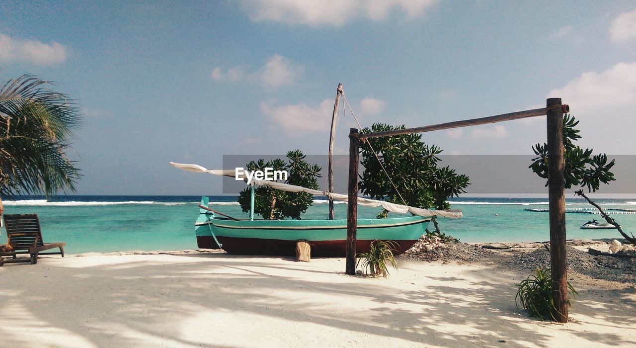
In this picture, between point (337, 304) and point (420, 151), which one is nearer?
point (337, 304)

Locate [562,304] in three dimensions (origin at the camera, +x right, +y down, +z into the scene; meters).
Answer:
(3.18, 1.69, 4.54)

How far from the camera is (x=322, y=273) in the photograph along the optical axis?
731 centimetres

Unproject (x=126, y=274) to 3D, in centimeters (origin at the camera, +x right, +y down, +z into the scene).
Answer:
(-366, 191, 667)

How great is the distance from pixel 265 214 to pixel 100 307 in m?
7.98

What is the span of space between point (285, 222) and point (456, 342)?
6051mm

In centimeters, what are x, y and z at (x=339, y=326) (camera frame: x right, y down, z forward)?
(26, 182, 416)

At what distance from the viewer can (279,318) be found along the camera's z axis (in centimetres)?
438

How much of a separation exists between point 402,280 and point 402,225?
8.73 ft

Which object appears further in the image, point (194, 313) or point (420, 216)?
point (420, 216)

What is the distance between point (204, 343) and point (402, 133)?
4.94 meters

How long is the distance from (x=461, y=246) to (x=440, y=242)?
2.31 feet

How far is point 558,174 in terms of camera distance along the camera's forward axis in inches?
179

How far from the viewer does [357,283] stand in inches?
252

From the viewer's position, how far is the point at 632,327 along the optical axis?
4.48 meters

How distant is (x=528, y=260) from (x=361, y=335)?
6.59m

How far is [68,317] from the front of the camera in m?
4.20

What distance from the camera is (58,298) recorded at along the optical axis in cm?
502

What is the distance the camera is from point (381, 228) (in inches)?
360

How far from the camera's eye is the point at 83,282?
19.5ft

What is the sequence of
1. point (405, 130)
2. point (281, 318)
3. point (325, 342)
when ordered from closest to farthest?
1. point (325, 342)
2. point (281, 318)
3. point (405, 130)

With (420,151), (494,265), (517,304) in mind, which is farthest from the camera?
(420,151)
